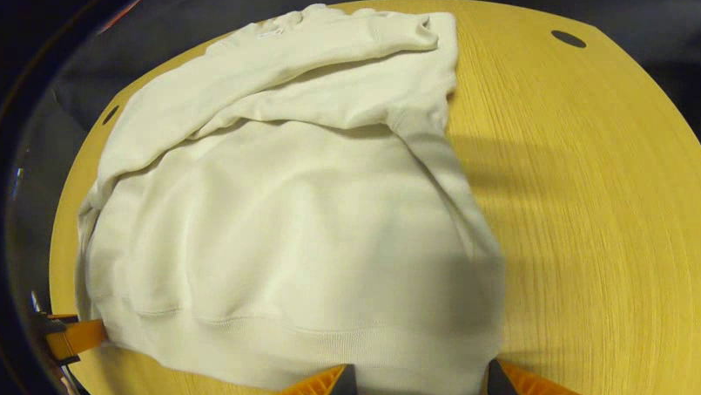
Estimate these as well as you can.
What distance separates pixel x=198, y=208 from the camera?
Approximately 173 mm.

What distance separates pixel x=237, y=166 from the camera?
Approximately 196 mm.

What distance separates pixel x=391, y=295 from the camera?
Approximately 134 mm.

What distance separates pixel x=296, y=98 from the camera?
Approximately 216 mm.

